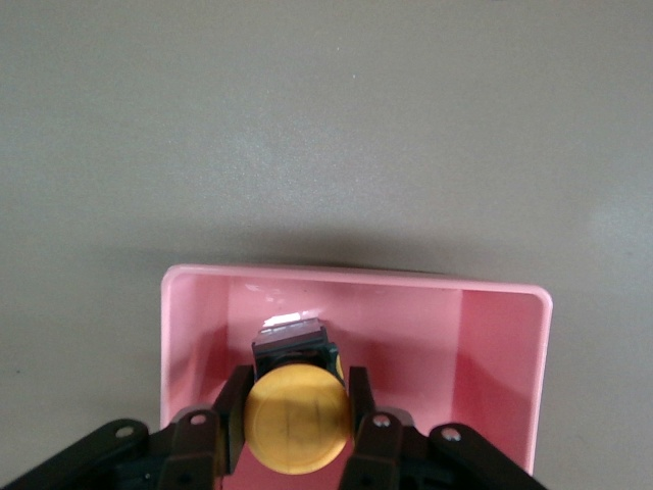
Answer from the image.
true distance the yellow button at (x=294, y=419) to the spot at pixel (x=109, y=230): 14.5 cm
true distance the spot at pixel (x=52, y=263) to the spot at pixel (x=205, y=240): 8.3 cm
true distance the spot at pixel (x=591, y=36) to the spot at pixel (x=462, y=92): 7.4 cm
